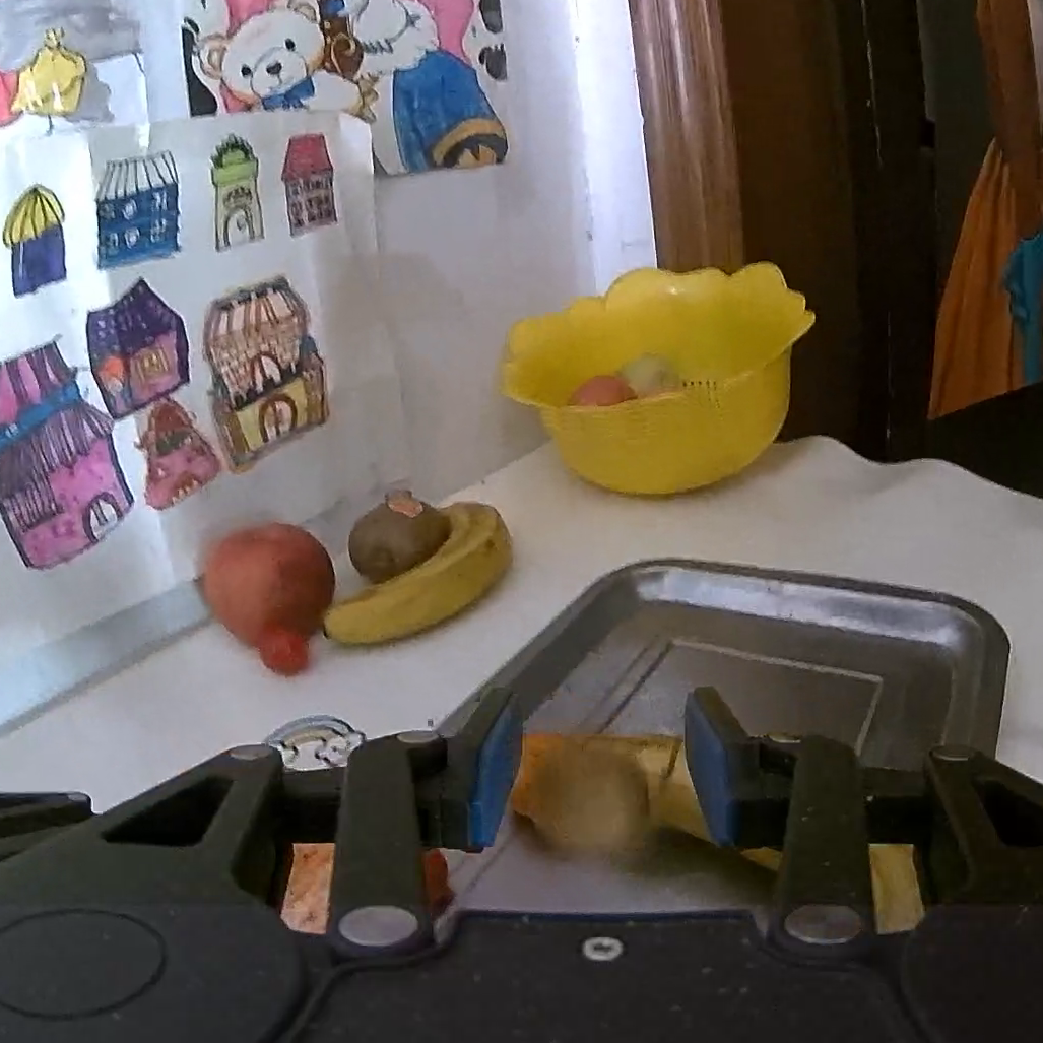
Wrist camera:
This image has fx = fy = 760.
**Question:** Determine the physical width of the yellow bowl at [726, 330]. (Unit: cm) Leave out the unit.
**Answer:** 18.4

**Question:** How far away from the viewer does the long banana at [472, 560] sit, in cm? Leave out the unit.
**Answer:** 39.9

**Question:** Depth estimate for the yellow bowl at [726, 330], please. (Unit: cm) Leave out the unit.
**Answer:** 55.4

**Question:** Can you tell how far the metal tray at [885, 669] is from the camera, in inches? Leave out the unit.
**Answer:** 12.2

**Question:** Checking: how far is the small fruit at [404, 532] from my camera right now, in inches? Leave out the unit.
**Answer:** 16.4

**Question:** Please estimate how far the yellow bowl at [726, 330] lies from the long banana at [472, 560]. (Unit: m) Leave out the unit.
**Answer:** 0.278

